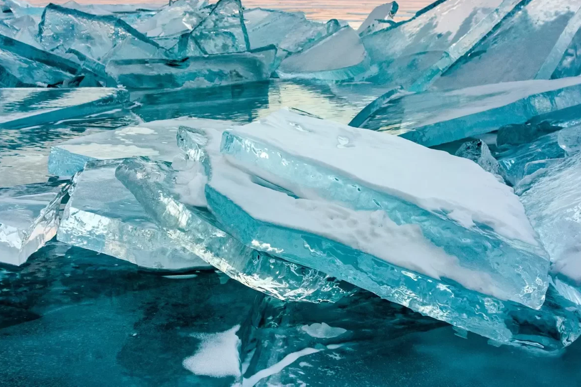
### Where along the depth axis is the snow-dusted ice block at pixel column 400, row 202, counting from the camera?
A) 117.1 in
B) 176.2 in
A

